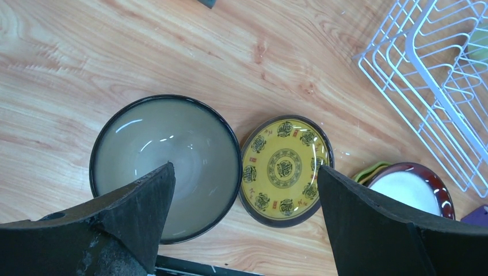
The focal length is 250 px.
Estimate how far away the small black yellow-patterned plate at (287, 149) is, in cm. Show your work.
Real size ≈ 15.0 cm
Opposite edges: (283, 227), (290, 115)
Size in pixels = sqrt((290 - 283)^2 + (227 - 115)^2) = 112 px
Distance = focal length * real size / size in pixels = 250 * 15.0 / 112 = 33.5 cm
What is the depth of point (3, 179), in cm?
23.7
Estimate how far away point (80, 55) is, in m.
0.255
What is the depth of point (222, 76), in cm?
31.2
